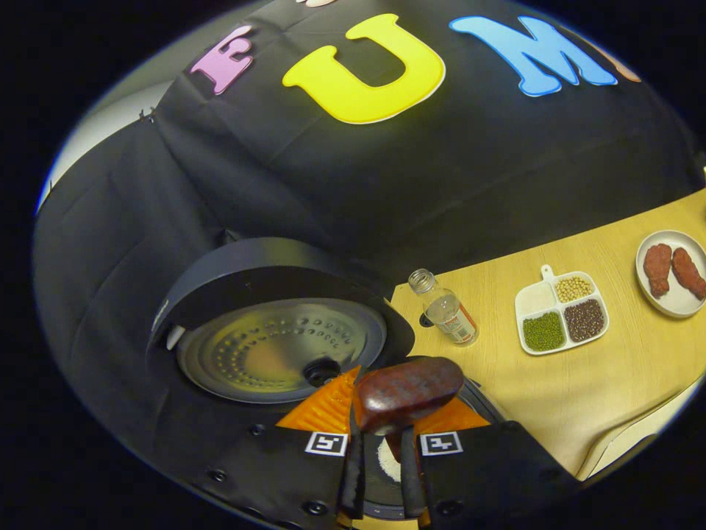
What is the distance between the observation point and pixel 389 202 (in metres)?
0.62

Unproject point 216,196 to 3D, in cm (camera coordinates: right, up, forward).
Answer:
(-54.5, 30.6, 78.2)

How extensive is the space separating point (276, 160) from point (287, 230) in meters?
0.28

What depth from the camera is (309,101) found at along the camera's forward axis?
482 mm

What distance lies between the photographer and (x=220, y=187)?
755 millimetres

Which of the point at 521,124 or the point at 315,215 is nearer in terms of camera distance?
the point at 521,124

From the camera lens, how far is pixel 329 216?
28.06 inches

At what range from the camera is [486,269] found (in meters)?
0.51

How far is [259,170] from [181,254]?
1.469ft

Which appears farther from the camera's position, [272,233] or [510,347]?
[272,233]

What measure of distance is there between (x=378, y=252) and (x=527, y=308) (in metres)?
0.49

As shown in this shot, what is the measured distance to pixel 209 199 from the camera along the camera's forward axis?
796 millimetres

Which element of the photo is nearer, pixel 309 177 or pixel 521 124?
pixel 521 124

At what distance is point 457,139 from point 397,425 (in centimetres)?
56.3

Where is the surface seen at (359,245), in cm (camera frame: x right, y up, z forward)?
(1.9, 7.0, 75.0)

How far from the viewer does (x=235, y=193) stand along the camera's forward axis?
0.76m

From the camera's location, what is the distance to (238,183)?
733 mm
